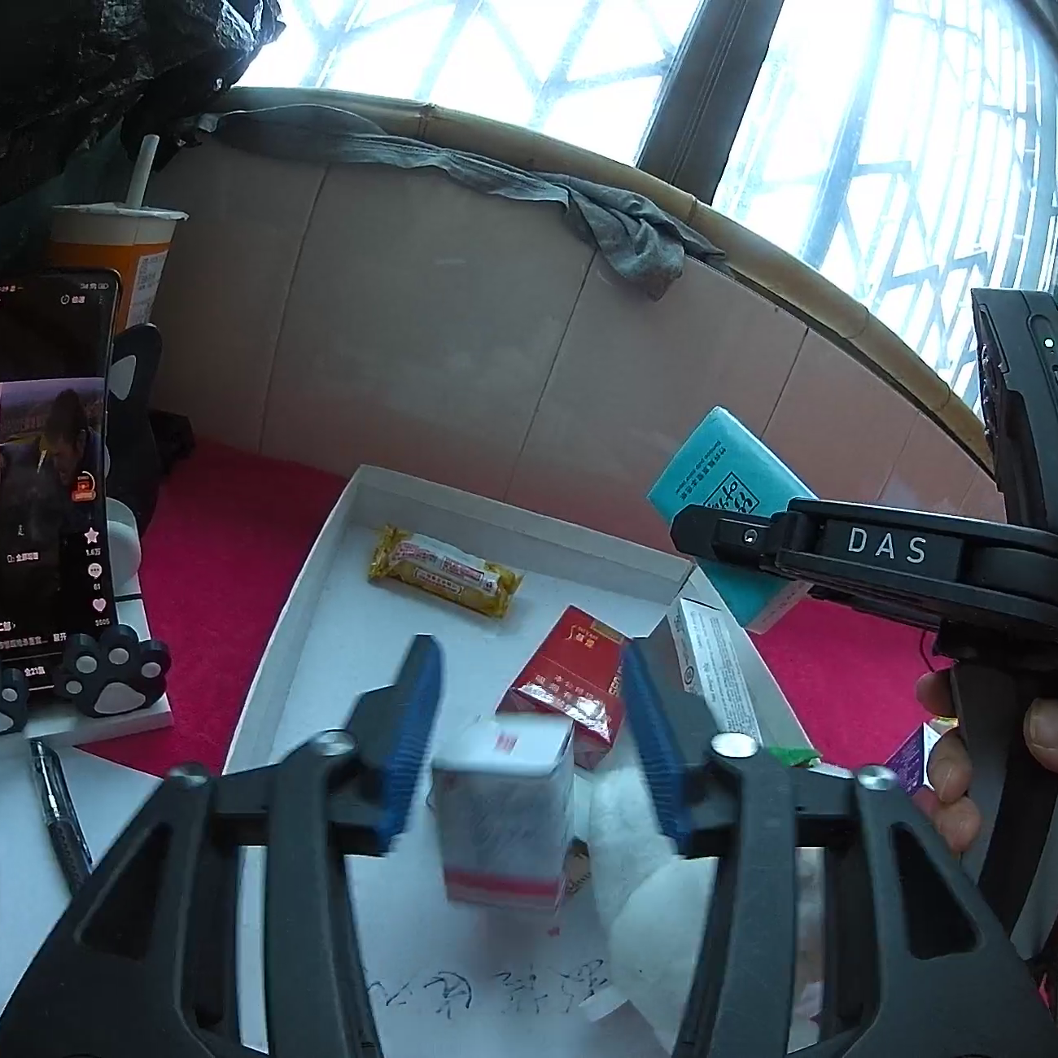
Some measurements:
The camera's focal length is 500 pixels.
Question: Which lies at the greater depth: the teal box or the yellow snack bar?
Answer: the yellow snack bar

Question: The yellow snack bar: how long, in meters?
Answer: about 0.083 meters

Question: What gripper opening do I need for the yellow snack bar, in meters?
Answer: about 0.028 meters

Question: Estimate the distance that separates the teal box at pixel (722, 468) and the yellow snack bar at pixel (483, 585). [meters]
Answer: about 0.146 meters

